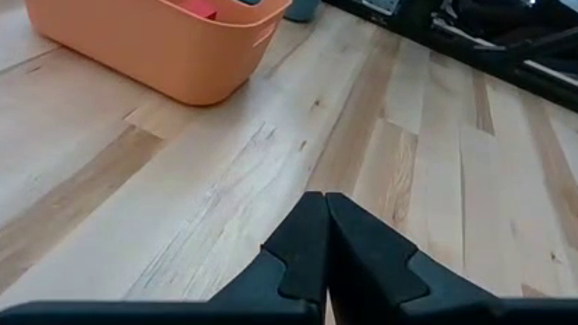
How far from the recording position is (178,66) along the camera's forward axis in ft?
0.967

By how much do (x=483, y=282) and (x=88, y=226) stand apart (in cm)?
21.8

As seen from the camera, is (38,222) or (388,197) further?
(388,197)

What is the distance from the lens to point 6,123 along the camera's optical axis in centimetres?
24.1

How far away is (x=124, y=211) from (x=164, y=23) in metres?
0.127

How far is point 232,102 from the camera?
1.060 feet

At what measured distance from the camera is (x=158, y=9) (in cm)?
27.6

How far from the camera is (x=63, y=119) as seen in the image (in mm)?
258

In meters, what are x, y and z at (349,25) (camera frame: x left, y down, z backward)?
(-0.069, -0.157, -0.512)

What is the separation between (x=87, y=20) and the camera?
0.294 m

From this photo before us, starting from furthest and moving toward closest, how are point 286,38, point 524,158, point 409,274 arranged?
1. point 286,38
2. point 524,158
3. point 409,274

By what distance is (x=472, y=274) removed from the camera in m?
0.269

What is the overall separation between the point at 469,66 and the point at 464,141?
21.8 centimetres

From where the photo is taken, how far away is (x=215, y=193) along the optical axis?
253 mm

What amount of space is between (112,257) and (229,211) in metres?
0.066

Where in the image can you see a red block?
[194, 9]

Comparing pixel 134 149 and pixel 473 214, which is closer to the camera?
pixel 134 149

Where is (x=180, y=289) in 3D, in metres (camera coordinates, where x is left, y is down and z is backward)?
(0.049, 0.057, -0.204)
